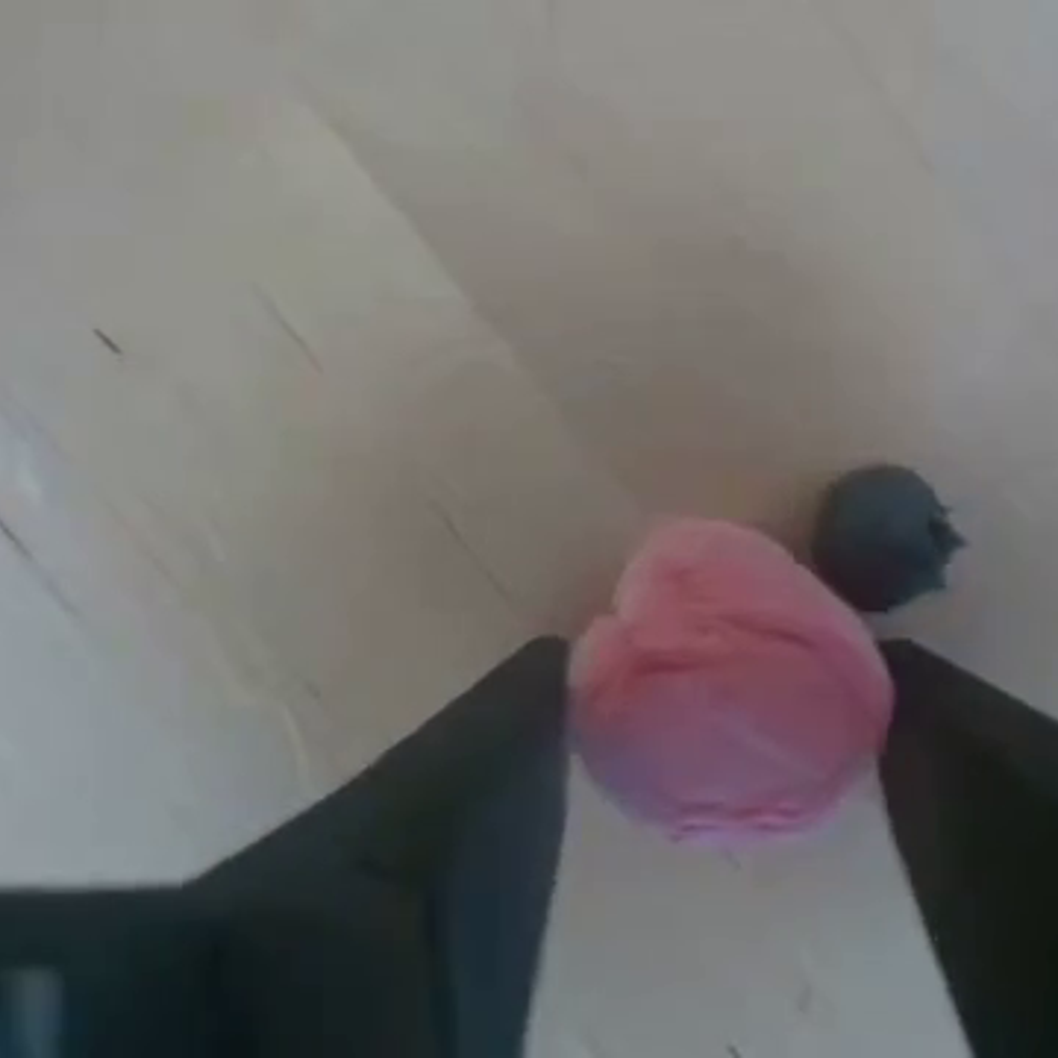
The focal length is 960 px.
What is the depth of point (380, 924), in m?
0.047
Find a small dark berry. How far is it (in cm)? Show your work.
Position in the image: (891, 542)
Edge pixels: (847, 471), (911, 600)
Size in the image = sqrt((911 - 847)^2 + (600 - 471)^2) = 144 px
Actual size: about 1.5 cm
Depth = focal length * actual size / size in the image = 960 * 1.5 / 144 = 10.0 cm
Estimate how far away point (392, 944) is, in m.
0.049
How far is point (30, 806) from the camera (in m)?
0.109
